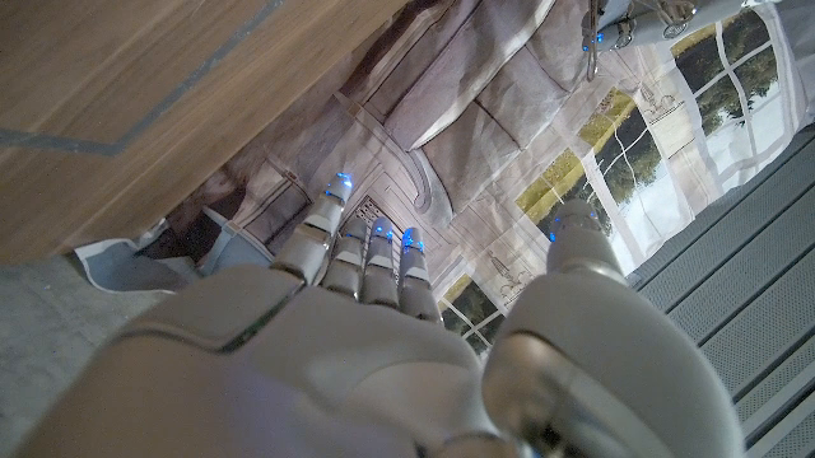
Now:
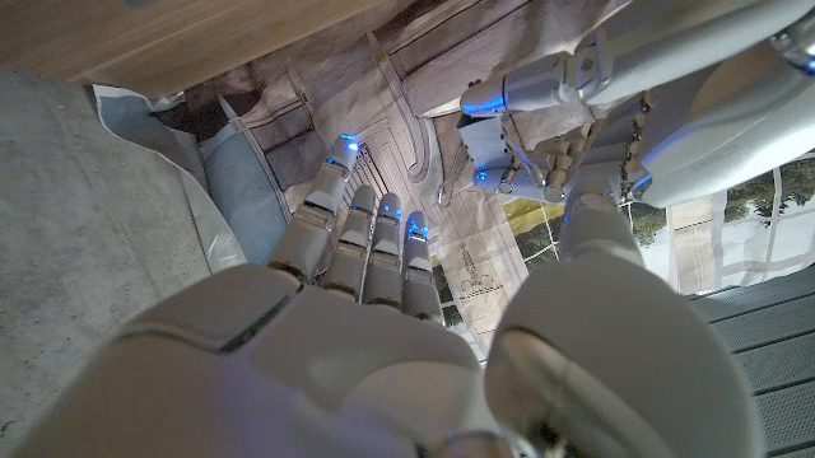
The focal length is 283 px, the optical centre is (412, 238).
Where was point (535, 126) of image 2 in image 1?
[518, 118]
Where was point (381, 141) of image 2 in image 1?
[382, 188]
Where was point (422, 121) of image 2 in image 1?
[412, 154]
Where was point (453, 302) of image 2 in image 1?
[499, 311]
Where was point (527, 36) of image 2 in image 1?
[482, 42]
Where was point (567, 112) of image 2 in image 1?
[540, 94]
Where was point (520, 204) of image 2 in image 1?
[530, 192]
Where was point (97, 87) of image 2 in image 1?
[79, 250]
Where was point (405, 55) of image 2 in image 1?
[378, 100]
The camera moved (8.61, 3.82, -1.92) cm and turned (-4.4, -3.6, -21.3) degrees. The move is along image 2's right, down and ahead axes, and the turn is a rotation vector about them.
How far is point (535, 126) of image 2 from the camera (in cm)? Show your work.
Same point in image 1: (518, 118)
Lens distortion: small, but non-square pixels can throw off triangulation
Depth ≈ 58.2 cm
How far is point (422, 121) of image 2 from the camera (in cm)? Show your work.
Same point in image 1: (412, 154)
Lens distortion: small, but non-square pixels can throw off triangulation
Depth ≈ 60.7 cm
